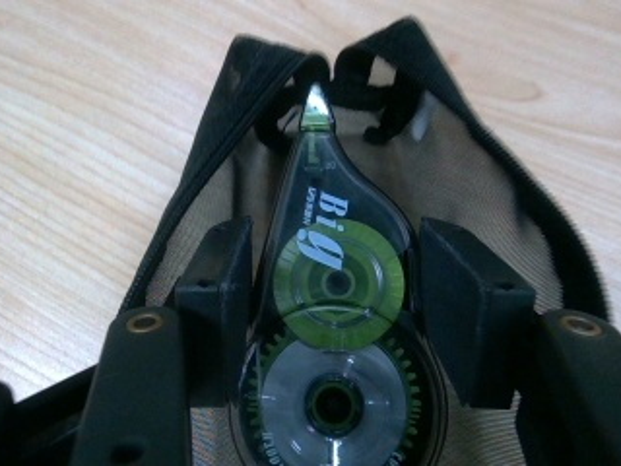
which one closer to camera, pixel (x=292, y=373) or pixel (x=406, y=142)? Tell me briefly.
Going with pixel (x=292, y=373).
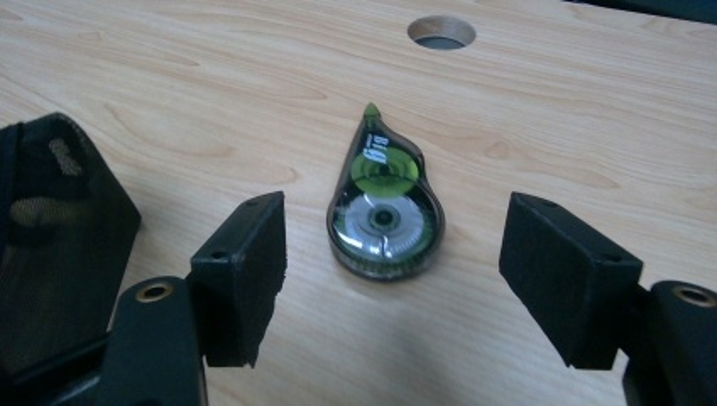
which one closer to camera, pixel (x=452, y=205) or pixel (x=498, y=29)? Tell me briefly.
Going with pixel (x=452, y=205).
